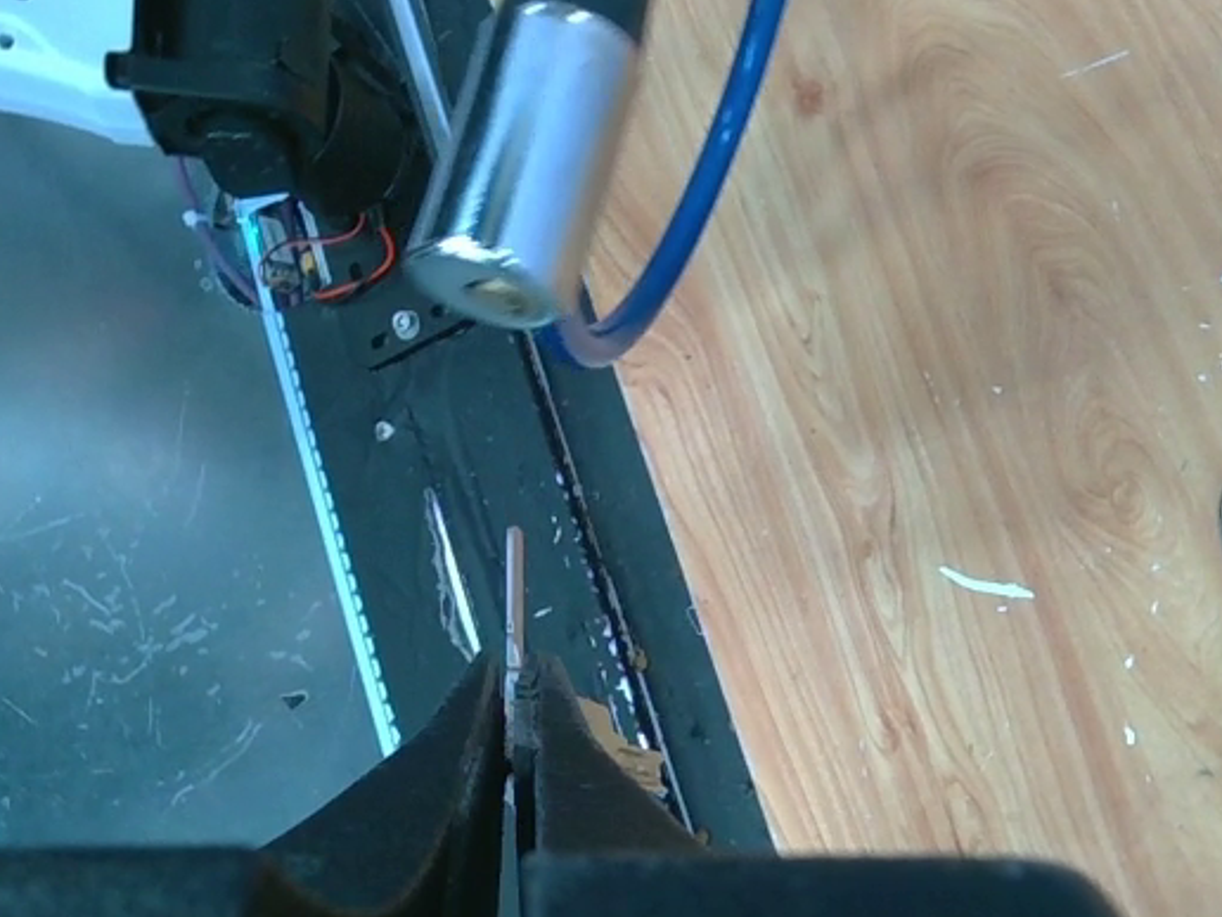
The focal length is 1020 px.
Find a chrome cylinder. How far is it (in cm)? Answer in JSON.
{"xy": [524, 164], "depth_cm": 14.0}
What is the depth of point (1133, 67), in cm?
36.8
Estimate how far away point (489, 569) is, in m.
0.468
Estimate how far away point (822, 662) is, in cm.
40.6
